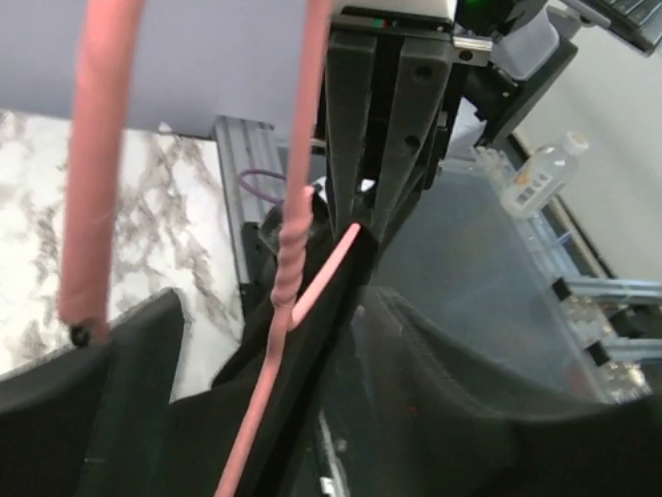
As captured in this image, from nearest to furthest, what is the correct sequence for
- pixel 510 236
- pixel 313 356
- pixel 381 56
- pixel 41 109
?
pixel 313 356
pixel 381 56
pixel 41 109
pixel 510 236

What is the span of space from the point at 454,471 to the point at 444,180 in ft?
2.864

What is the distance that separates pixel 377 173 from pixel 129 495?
0.190 meters

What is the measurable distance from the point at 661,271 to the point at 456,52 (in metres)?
2.375

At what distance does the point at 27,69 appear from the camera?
0.621 m

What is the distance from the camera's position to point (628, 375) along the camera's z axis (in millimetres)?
775

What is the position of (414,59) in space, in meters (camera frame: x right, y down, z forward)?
(0.037, -0.084, 0.230)

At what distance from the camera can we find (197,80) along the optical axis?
70.6cm

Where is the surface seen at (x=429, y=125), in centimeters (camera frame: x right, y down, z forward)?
(4.6, -5.8, 24.6)

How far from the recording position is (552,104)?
2.690 meters

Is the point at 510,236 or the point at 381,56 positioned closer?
the point at 381,56

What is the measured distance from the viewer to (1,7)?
0.559m

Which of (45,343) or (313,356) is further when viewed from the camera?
(45,343)

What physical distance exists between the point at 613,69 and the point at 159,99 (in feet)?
7.719

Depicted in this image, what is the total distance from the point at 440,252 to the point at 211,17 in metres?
0.452

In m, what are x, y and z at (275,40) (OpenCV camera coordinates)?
(-0.075, -0.280, 0.690)

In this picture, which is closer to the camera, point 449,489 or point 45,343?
point 449,489

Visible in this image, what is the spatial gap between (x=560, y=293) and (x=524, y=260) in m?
0.073

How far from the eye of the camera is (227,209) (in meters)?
0.668

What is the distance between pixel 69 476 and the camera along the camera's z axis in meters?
0.072

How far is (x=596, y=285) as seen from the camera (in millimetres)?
852

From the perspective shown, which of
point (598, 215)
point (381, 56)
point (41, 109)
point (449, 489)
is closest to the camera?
point (449, 489)

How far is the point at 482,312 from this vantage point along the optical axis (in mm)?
741
